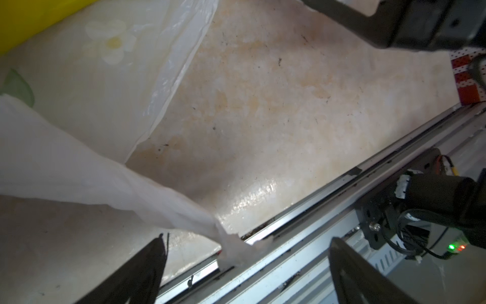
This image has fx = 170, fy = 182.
Looking through the wrist camera, the vertical separation between the gripper's forward line and the plastic bag at (102, 68) is 8.1 cm up.
The forward offset of the plastic bag at (102, 68) from the gripper's fingertips along the approach axis is 10.4 cm.
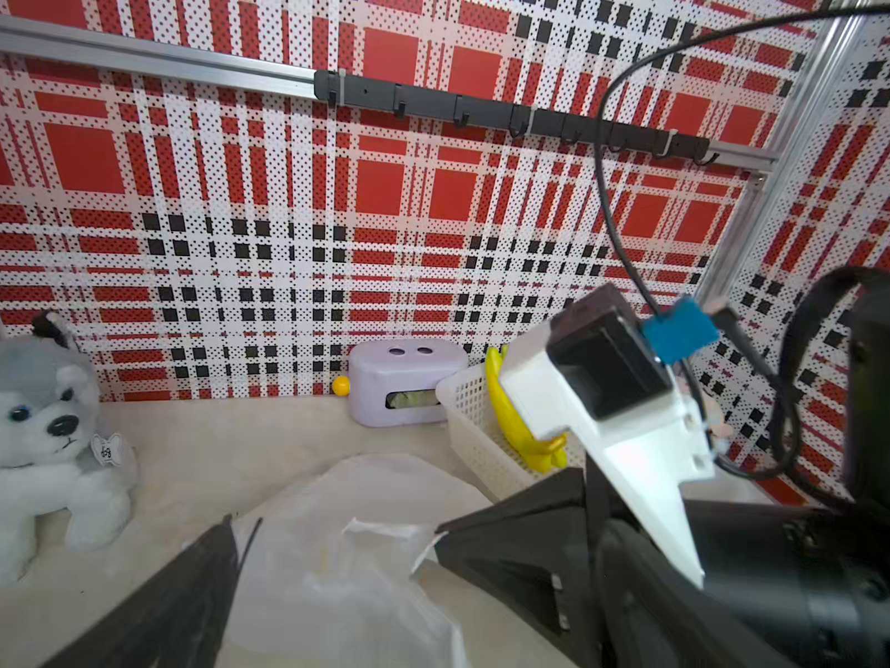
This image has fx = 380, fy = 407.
The forward offset of the basket at (481, 446) from the gripper's fingertips along the approach axis is 32.1 cm.
